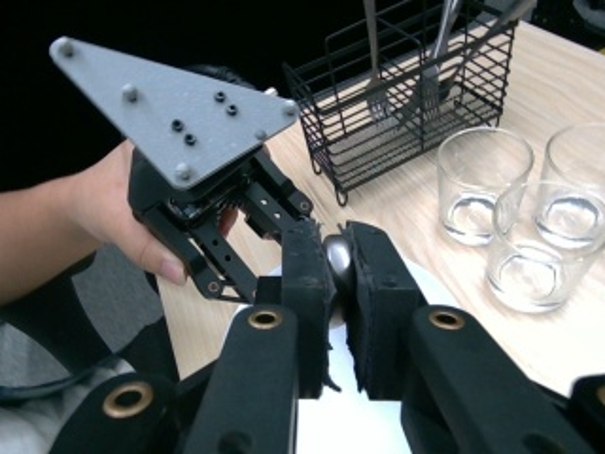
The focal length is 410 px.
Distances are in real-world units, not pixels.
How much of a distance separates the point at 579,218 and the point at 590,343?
9.5cm

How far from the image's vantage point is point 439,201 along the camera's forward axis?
383 mm

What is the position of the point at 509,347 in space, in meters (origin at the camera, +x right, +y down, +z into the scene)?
(0.162, 0.094, 0.324)

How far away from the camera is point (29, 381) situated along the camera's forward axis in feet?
3.819

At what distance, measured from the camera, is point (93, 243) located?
11.93 inches

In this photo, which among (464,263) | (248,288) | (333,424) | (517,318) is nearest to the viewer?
(248,288)

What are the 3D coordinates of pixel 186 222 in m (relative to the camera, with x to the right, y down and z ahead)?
(-0.057, -0.002, 0.201)

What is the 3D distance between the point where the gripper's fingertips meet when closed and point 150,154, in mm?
78

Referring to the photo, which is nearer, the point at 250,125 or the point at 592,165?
the point at 250,125

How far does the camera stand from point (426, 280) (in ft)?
1.149

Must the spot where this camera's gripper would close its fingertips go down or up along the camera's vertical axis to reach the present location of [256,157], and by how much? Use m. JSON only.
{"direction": "up", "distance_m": 0.044}

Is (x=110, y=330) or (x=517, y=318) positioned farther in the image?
(x=110, y=330)

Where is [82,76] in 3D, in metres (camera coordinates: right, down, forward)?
(-0.079, -0.054, 0.144)

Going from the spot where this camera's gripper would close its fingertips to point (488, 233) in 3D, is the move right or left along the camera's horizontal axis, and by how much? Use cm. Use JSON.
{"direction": "right", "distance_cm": 15.9}

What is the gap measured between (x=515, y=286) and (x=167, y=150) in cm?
27.8

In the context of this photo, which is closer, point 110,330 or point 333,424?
point 333,424

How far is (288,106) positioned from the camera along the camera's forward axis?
0.547 ft

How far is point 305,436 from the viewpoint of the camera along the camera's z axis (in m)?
0.310

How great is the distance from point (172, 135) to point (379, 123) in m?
0.359

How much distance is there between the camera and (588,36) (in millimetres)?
1518

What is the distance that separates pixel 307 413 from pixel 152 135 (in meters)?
0.255

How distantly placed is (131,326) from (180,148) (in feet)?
3.861

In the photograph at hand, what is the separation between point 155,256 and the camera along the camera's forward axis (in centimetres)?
21.3

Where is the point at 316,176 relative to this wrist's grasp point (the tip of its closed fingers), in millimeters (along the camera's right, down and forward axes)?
(10, -66, 378)

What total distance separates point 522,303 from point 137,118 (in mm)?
313

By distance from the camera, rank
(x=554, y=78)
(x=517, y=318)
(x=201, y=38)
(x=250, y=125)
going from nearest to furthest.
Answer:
(x=250, y=125)
(x=517, y=318)
(x=554, y=78)
(x=201, y=38)

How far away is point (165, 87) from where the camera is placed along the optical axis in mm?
155
